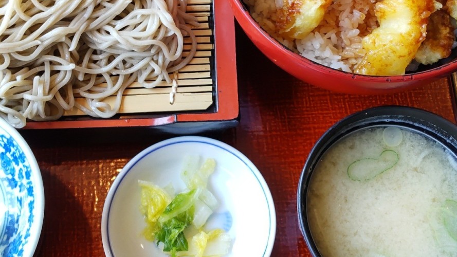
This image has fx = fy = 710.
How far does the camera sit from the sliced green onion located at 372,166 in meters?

0.376 metres

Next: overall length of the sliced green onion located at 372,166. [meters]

0.028 metres

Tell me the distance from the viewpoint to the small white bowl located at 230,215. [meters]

0.394 metres

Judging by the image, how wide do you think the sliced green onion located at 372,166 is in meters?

0.010 metres

